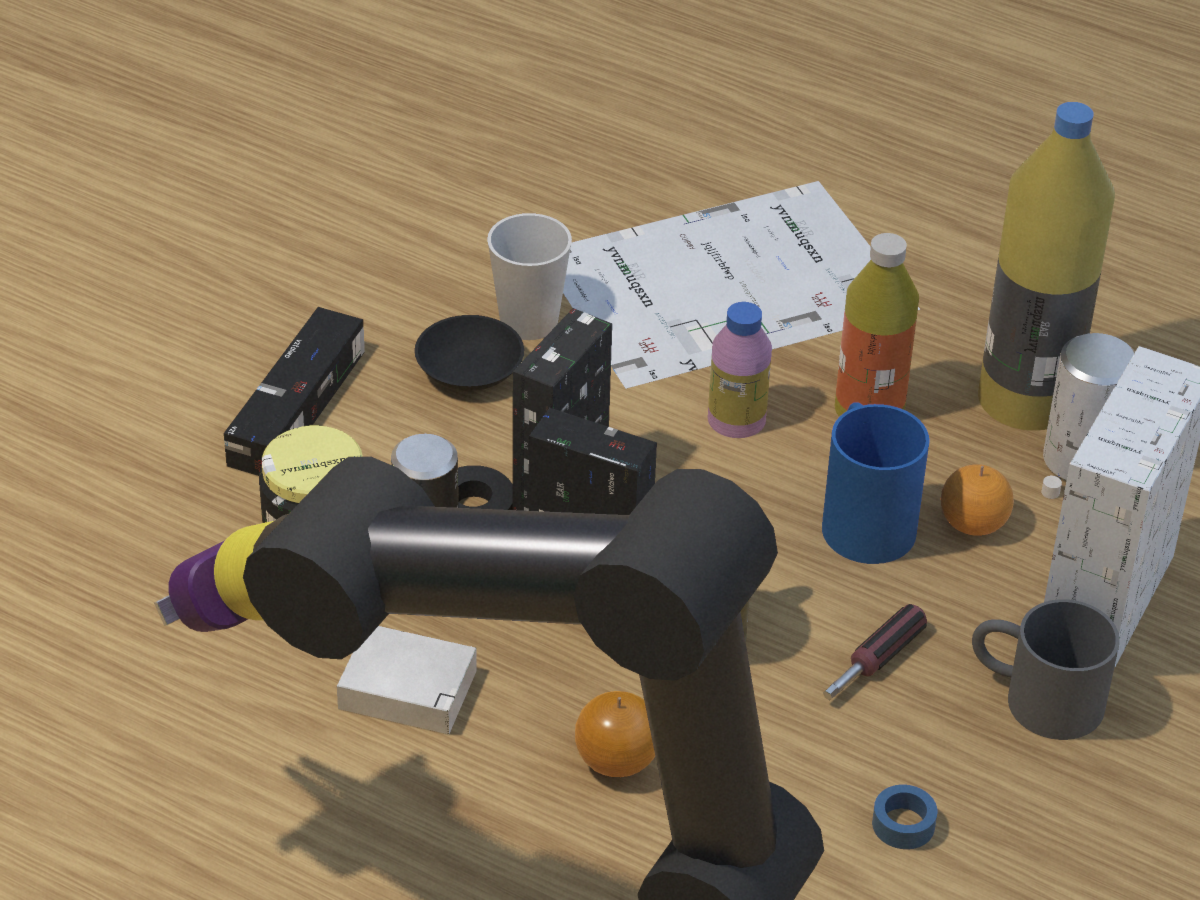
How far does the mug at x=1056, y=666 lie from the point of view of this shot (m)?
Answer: Approx. 2.15 m
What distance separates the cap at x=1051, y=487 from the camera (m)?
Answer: Approx. 2.39 m
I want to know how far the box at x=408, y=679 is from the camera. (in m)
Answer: Approx. 2.19 m
